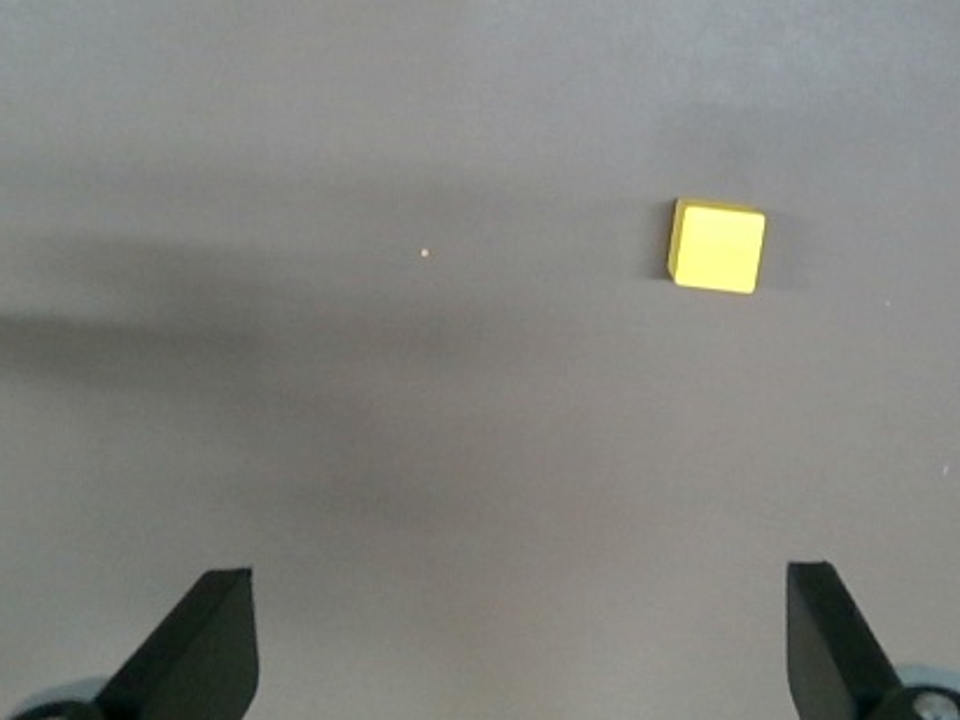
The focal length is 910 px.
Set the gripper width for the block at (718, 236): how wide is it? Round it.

About 2 inches across.

